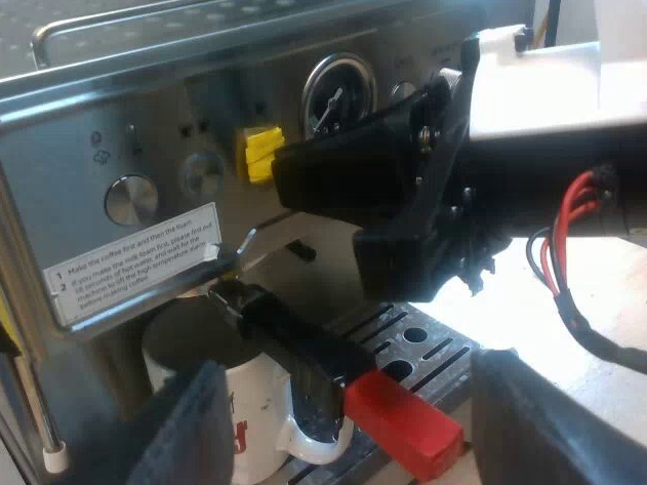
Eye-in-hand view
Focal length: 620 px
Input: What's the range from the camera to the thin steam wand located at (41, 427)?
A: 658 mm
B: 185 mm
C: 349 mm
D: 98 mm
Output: C
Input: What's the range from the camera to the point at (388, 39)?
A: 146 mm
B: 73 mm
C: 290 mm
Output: C
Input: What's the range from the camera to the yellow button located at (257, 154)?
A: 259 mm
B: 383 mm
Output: A
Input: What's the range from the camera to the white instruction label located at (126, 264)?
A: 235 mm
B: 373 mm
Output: A
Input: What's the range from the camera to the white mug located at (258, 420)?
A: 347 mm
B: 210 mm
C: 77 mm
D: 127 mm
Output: A
